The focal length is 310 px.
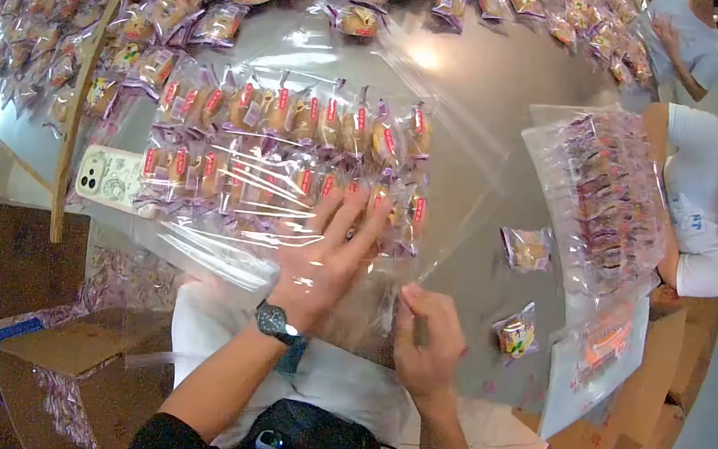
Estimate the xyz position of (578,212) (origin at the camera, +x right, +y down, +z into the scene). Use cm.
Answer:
(40.4, -2.2, 45.7)

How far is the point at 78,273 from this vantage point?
0.80m

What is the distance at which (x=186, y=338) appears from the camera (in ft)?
1.41

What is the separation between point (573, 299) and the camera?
1.446ft

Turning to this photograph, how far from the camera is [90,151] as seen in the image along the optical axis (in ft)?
1.03

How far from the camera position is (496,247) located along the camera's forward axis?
0.43 meters

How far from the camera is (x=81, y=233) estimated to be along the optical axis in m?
0.82

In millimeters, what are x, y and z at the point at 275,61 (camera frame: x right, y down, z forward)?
(-107, -221, 363)

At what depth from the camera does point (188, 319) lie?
44.4 cm

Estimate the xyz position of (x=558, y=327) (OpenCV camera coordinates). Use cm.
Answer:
(35.6, 17.5, 43.5)

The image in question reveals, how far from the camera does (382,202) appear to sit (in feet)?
1.08

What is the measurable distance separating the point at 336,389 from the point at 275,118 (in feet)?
1.36

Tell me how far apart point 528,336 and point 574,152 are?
34.5 centimetres

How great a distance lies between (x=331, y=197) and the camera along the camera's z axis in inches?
12.97
